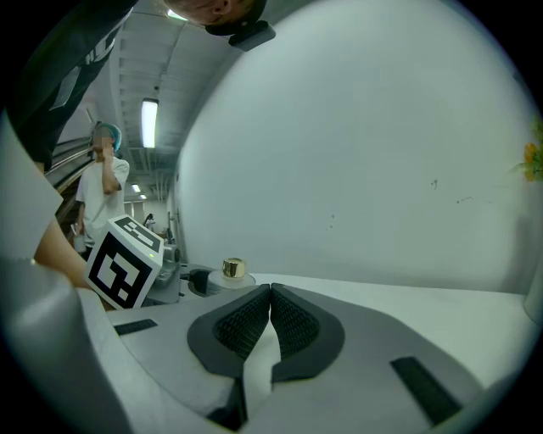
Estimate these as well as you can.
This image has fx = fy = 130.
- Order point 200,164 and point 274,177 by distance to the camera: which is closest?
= point 274,177
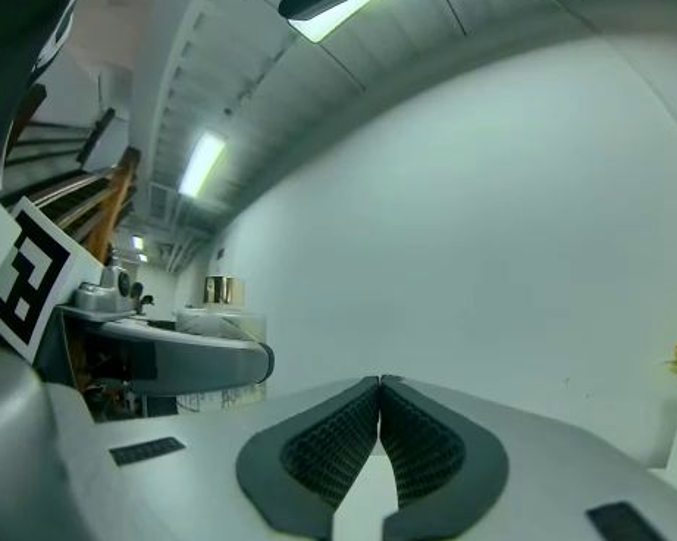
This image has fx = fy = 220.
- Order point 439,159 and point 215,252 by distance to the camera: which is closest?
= point 439,159
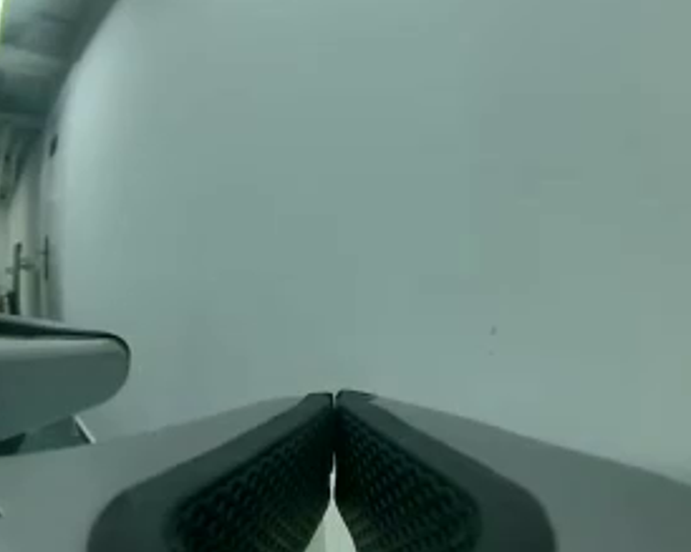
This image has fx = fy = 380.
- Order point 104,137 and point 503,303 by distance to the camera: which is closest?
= point 503,303
